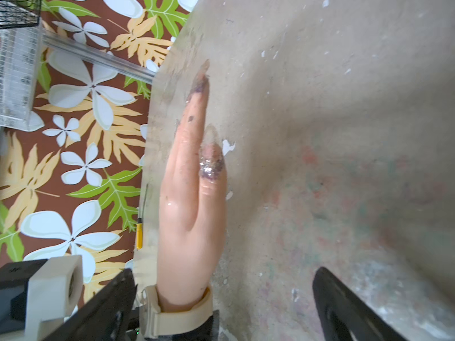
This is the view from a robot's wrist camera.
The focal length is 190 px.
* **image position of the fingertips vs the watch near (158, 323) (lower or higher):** Higher
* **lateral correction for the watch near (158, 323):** Left
